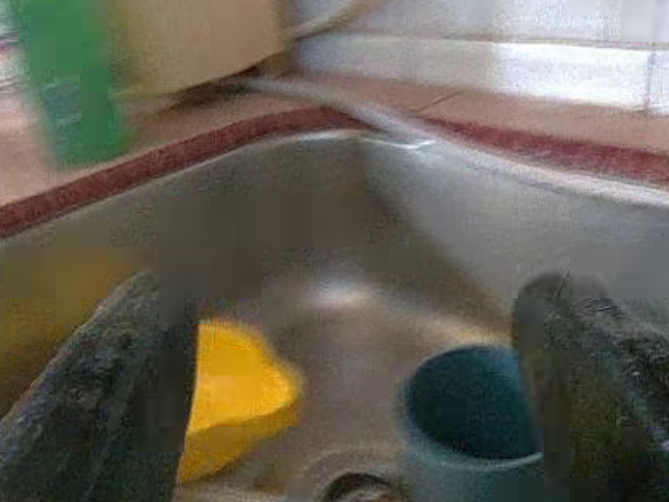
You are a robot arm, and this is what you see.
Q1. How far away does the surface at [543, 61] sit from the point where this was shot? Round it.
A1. ~43 cm

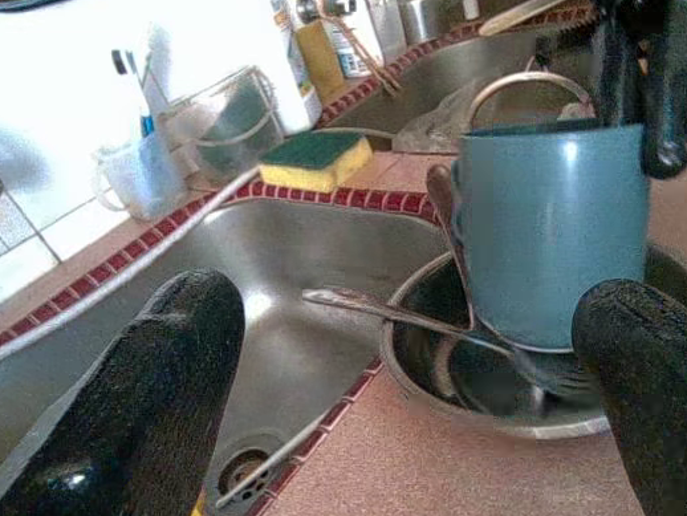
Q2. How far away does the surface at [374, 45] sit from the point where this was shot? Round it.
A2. ~76 cm

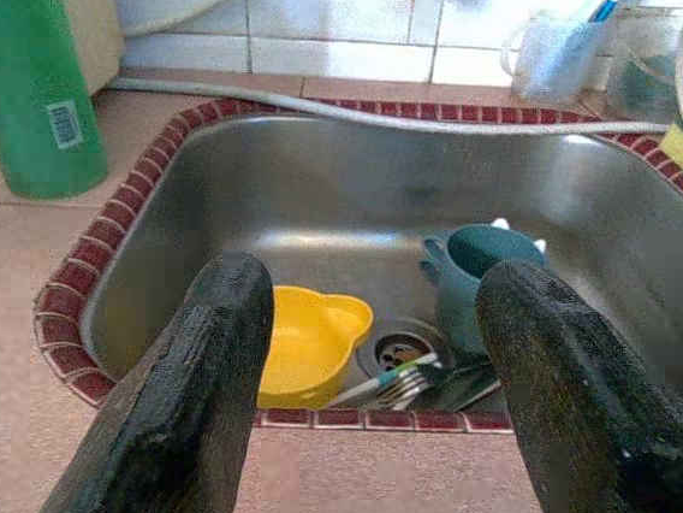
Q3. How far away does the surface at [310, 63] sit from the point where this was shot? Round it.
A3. ~49 cm

